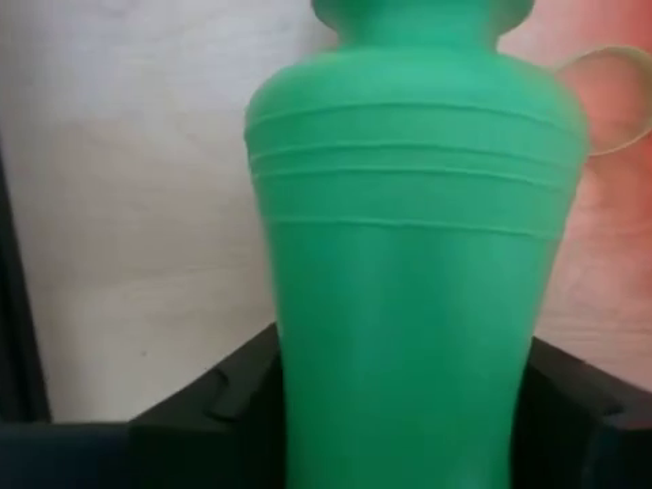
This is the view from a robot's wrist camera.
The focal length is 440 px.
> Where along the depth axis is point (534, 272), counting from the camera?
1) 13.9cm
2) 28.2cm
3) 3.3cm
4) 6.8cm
4
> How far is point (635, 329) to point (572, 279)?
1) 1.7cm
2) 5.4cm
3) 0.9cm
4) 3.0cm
4
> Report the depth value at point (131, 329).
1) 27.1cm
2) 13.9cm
2
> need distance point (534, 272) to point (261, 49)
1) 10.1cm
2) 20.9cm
1
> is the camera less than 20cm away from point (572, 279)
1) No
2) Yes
2
